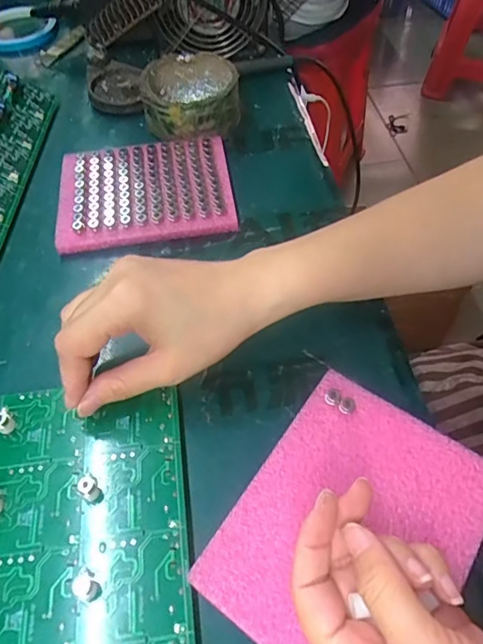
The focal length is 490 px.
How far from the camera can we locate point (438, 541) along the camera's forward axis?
25.3 cm

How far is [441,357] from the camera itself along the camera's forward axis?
41.3 centimetres

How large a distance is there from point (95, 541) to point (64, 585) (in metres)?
0.023

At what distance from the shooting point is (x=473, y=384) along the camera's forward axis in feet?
1.182

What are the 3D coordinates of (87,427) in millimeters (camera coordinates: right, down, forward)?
(-90, 61, 291)

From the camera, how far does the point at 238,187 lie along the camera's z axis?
40.4 centimetres

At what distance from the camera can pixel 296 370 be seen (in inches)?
12.63

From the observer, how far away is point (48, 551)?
0.253 metres

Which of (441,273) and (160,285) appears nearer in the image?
(160,285)

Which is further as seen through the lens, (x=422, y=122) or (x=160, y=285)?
(x=422, y=122)

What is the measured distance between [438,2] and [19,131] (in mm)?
1500

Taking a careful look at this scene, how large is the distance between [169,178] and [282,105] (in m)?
0.157

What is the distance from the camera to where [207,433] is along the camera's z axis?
0.982 ft

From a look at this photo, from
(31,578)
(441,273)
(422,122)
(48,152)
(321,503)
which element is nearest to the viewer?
(321,503)

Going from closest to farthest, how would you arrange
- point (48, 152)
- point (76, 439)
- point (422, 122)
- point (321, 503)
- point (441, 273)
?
point (321, 503) → point (76, 439) → point (441, 273) → point (48, 152) → point (422, 122)

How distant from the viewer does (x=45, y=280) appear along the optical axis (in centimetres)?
36.2

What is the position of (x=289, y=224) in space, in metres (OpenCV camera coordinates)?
(0.039, -0.079, 0.393)

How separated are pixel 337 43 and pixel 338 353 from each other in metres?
0.857

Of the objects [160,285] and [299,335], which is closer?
[160,285]

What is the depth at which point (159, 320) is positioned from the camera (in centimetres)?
25.8

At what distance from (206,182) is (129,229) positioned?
74 millimetres

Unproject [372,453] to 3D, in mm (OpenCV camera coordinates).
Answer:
(73, 73, 278)

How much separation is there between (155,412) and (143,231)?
148 mm
